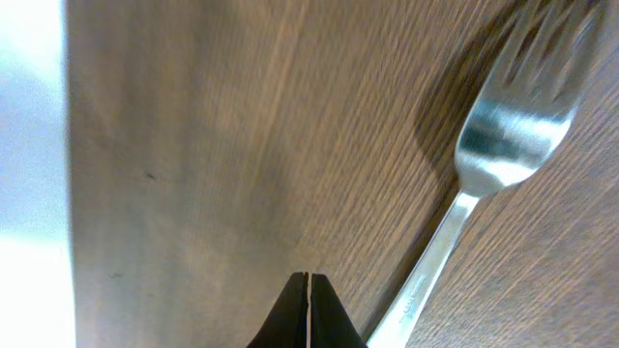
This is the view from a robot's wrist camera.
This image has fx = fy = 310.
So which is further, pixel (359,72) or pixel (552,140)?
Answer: pixel (359,72)
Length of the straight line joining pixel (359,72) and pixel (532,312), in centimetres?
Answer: 12.2 cm
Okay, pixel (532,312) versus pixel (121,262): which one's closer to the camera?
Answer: pixel (532,312)
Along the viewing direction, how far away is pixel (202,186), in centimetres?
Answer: 18.0 cm
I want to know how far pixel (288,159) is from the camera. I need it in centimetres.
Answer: 15.2 cm
